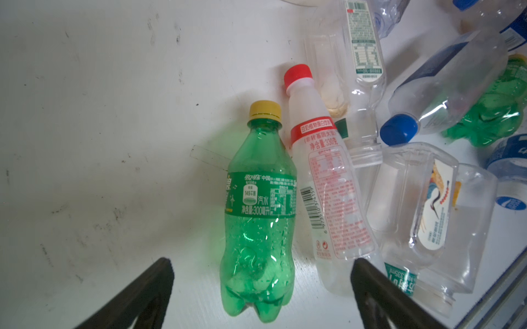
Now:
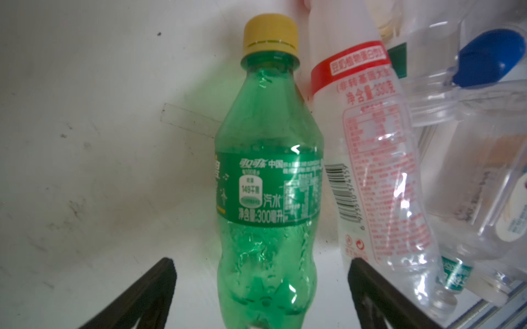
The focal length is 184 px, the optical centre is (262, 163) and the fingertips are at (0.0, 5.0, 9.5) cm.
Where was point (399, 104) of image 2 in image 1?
[340, 151]
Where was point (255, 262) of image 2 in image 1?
[250, 244]
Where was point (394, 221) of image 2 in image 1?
[344, 225]
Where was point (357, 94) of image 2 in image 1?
[316, 144]
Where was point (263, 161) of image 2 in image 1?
[258, 176]
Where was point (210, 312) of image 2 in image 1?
[205, 319]
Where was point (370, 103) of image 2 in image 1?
[323, 149]
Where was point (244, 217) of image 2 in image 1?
[245, 211]
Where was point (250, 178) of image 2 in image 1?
[250, 186]
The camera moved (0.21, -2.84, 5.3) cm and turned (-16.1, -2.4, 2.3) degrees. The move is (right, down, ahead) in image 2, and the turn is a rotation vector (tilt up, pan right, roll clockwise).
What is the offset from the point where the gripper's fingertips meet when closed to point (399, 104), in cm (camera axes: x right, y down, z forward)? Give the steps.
Match in image 1: (340, 151)
Lens distortion: small
With the camera's turn undone = (340, 151) rotated by (16.1, 2.4, -2.3) degrees = (353, 92)
Disparity in x = 353 - 399 = -46 px
Pixels from centre = 353 - 262 = 91 px
Depth = (focal length · move right - pixels from centre · move ahead) / disparity = (184 · 0.21 - 91 · 5.3) / (-46) = (38.64 - 482.3) / (-46) = -443.66 / (-46) = 9.6 cm
Right of the camera ≈ 7.1 cm
Down from the camera ≈ -2.9 cm
From the fingertips = (right, down, depth) - fingertips = (7.1, -2.9, 9.6) - (0.0, 5.0, 9.5) = (7.1, -7.9, 0.1) cm
Would closing now pinch that exact spot? no
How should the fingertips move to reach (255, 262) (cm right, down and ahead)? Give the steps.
Match in image 1: (250, 244)
Lens distortion: small
With the camera's turn undone = (250, 244) rotated by (16.1, 2.4, -2.3) degrees = (260, 188)
Disparity in y = 188 - 262 = -74 px
Pixels from centre = 188 - 163 = 25 px
Depth = (focal length · move down - pixels from centre · move ahead) / disparity = (184 · (-2.84) - 25 · 5.3) / (-74) = (-522.56 - 132.5) / (-74) = -655.06 / (-74) = 8.9 cm
Right of the camera ≈ -0.4 cm
Down from the camera ≈ 4.4 cm
From the fingertips = (right, down, depth) - fingertips = (-0.4, 4.4, 8.9) - (0.0, 5.0, 9.5) = (-0.4, -0.6, -0.6) cm
Would closing now pinch that exact spot? yes
